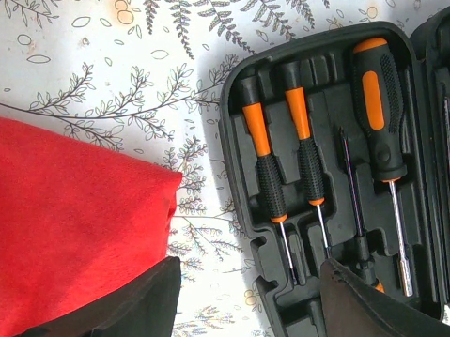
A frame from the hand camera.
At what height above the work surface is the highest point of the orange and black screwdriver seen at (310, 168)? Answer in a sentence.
It reaches 2.5 cm.
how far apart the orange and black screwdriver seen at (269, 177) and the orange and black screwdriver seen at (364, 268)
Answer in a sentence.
I'd say 10.6 cm.
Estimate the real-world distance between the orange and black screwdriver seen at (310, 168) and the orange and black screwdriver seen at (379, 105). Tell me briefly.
Around 6.3 cm.
